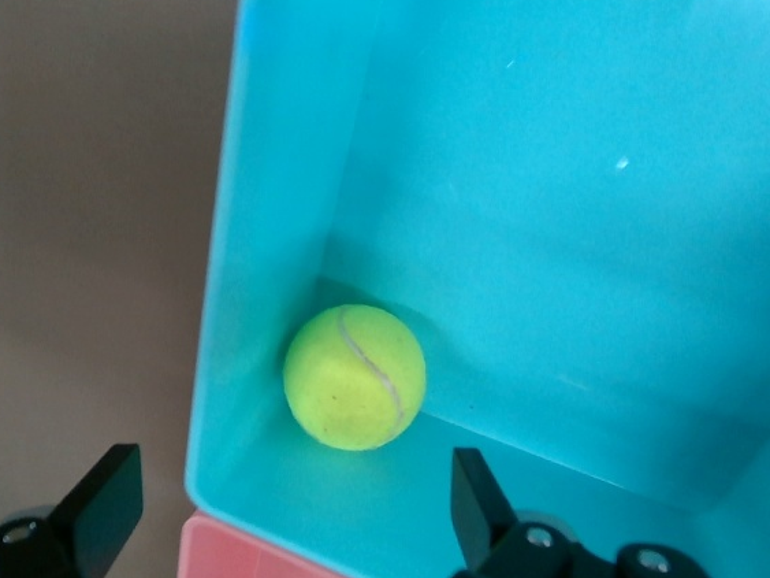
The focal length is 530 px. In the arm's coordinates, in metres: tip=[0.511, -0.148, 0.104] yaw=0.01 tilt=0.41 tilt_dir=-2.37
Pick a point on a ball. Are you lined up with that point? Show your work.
Ball: at (354, 377)
Going straight down, the gripper lands at: (358, 345)
Gap right in the picture ~ 0.001 m
Gap up in the picture ~ -0.012 m
Picture right, in the arm's axes = (cos(yaw), sin(yaw)) = (cos(0.01), sin(0.01)) = (1.000, 0.010)
Picture up, in the arm's axes = (-sin(yaw), cos(yaw)) = (-0.010, 1.000)
Move = gap right * picture right + gap up * picture up = 0.001 * (1.000, 0.010) + (-0.012) * (-0.010, 1.000) = (0.001, -0.012) m
New position = tip + move = (0.511, -0.148) + (0.001, -0.012) = (0.512, -0.160) m
Length of the move = sqrt(0.001**2 + (-0.012)**2) = 0.012 m
Lined up (within 0.02 m)? 0.012 < 0.02, so yes
